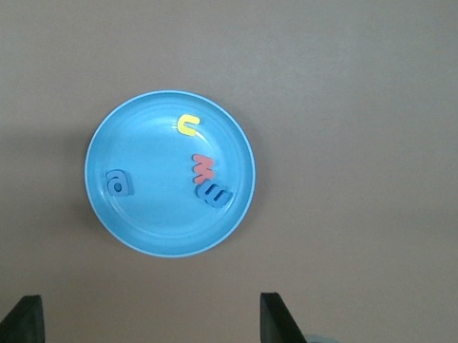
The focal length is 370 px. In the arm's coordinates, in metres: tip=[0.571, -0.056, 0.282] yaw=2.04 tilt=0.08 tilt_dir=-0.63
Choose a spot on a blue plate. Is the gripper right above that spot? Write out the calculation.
Blue plate: at (169, 170)
Going straight down, the gripper lands at: (182, 178)
Error right in the image ≈ -0.016 m
Error up in the image ≈ 0.010 m
Image right, in the arm's axes = (cos(yaw), sin(yaw)) = (cos(2.04), sin(2.04)) = (-0.452, 0.892)
Image up, in the arm's axes = (-sin(yaw), cos(yaw)) = (-0.892, -0.452)
Move = error right * image right + error up * image up = -0.016 * (-0.452, 0.892) + 0.010 * (-0.892, -0.452) = (-0.002, -0.019) m
Goal = tip + move = (0.571, -0.056) + (-0.002, -0.019) = (0.569, -0.075) m
Distance to move = sqrt((-0.002)^2 + (-0.019)^2) = 0.019 m
Lined up (within 0.02 m)? 0.019 < 0.02, so yes
